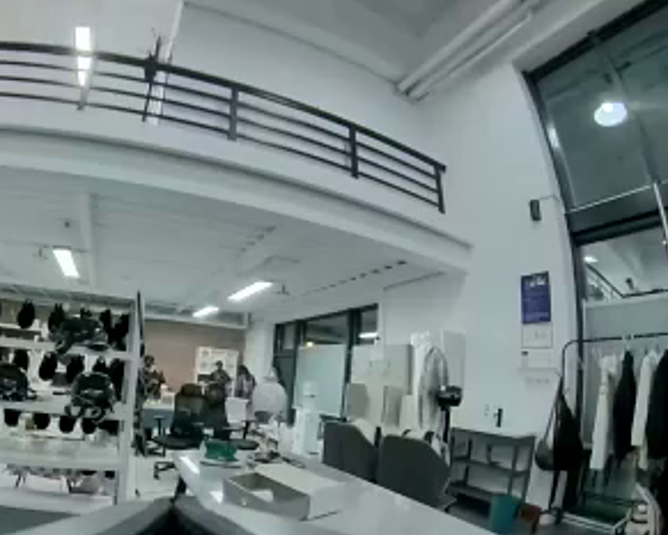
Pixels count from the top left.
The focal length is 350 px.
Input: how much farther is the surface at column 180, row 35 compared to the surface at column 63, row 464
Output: ~1.59 meters
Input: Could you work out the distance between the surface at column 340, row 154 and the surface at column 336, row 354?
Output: ~3.31 meters
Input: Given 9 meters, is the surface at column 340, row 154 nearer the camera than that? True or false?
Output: true
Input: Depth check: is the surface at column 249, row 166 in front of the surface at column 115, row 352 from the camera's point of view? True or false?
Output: false
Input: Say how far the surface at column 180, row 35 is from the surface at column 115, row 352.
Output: ~3.16 meters
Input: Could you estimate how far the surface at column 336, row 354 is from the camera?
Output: ~5.76 meters
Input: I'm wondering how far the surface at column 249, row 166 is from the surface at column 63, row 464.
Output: ~2.49 meters
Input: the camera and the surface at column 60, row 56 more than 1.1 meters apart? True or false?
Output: true
